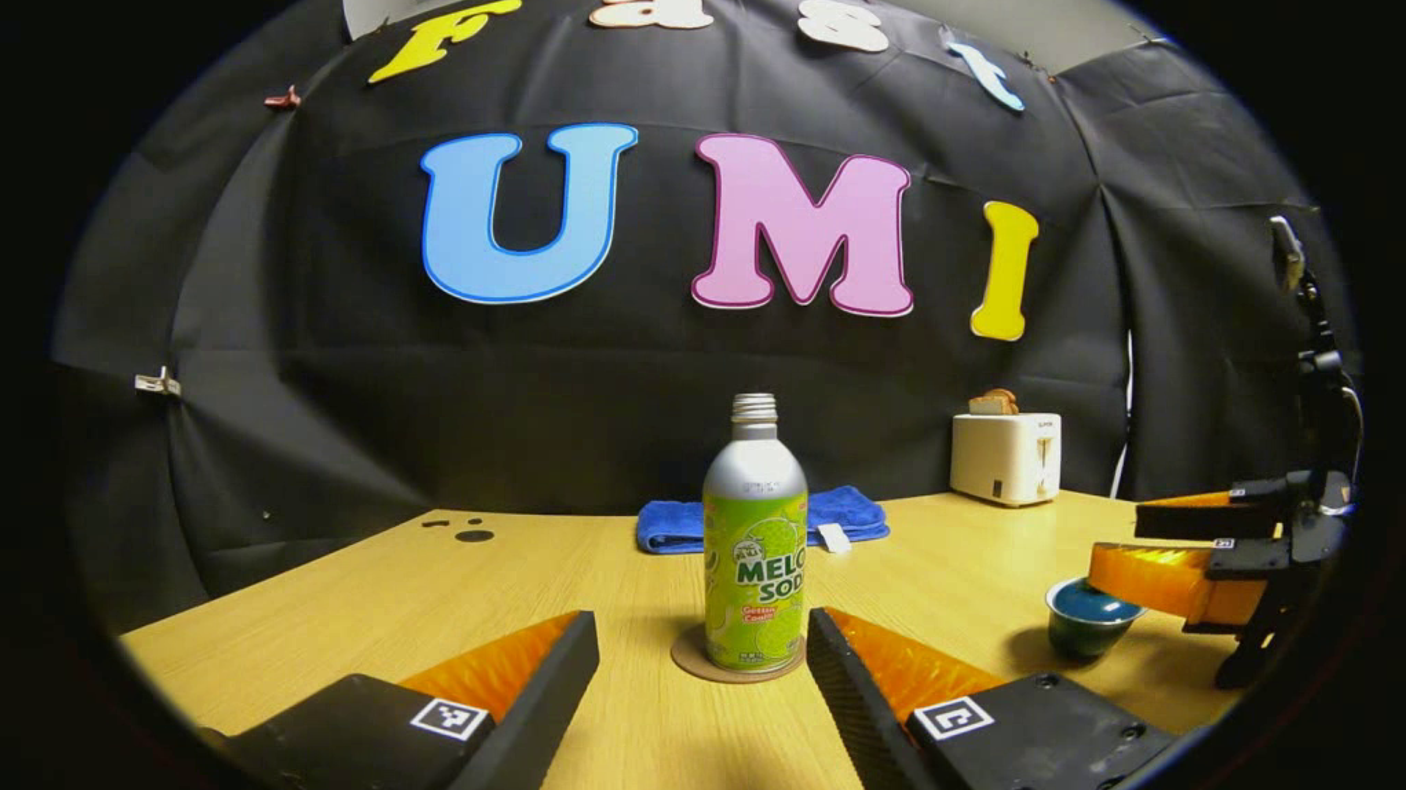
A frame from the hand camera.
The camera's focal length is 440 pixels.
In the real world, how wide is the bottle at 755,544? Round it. 5cm
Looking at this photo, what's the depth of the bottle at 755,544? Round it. 22cm
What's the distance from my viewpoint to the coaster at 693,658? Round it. 24cm
